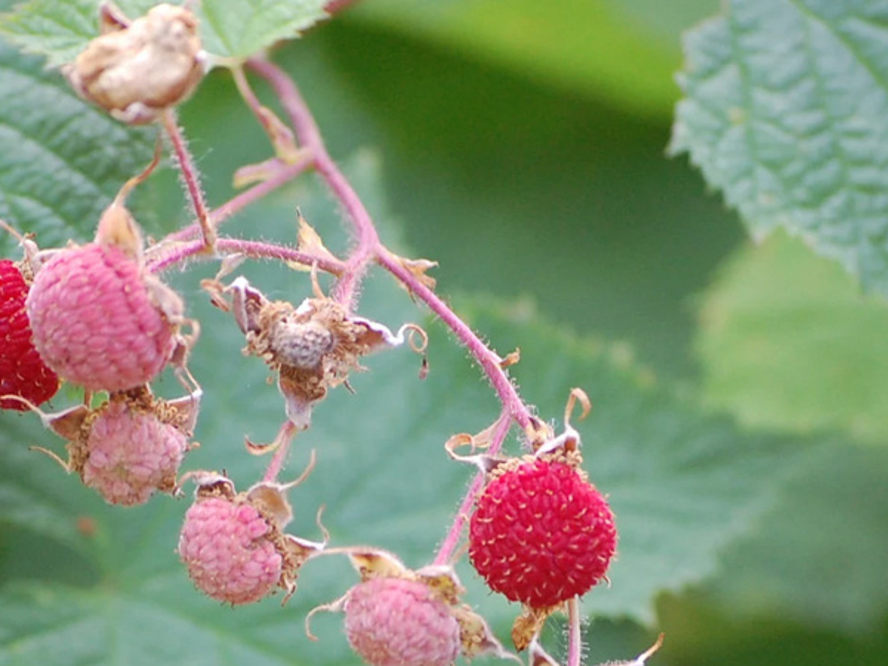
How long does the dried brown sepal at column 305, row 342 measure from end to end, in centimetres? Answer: around 2.2 centimeters
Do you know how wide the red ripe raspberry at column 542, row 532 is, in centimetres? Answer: around 1.5 centimeters
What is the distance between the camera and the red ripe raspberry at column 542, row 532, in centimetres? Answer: around 19.2 centimeters
